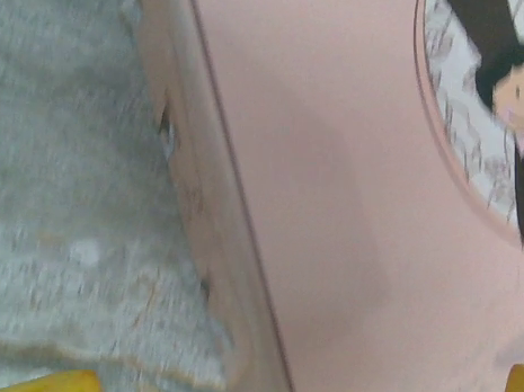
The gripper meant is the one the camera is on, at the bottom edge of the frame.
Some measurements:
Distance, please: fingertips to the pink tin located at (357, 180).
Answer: 5 cm.
